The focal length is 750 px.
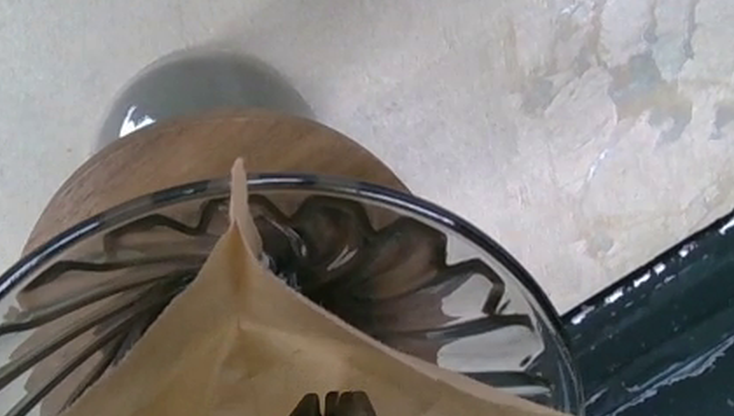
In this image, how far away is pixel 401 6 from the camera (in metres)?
0.298

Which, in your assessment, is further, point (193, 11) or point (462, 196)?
point (462, 196)

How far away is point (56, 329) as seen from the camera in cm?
13.3

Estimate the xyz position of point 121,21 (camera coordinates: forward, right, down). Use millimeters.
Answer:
(277, -88, -66)

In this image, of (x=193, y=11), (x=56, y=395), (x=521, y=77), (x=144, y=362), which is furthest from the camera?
(x=521, y=77)

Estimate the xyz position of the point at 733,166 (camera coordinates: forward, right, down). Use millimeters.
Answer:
(358, 175, -19)

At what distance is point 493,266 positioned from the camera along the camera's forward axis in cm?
13.2

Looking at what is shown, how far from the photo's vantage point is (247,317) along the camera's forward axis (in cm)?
12.4

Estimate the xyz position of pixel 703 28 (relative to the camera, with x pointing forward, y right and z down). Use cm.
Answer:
(33.1, 14.6, -7.7)

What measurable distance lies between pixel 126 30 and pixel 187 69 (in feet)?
0.081

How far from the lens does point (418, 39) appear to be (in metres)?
0.304

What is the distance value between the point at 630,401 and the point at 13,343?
329 mm

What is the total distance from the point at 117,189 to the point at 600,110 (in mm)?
240

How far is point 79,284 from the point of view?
13.1 centimetres

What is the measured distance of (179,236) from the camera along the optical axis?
0.438 ft

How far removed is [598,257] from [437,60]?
0.413ft

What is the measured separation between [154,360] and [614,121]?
0.268m

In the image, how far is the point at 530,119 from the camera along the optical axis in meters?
0.326

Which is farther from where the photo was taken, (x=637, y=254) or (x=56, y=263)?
(x=637, y=254)

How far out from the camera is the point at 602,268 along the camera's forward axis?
14.13 inches

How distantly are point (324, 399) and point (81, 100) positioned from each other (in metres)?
0.198

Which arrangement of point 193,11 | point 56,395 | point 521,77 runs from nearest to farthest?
point 56,395 → point 193,11 → point 521,77
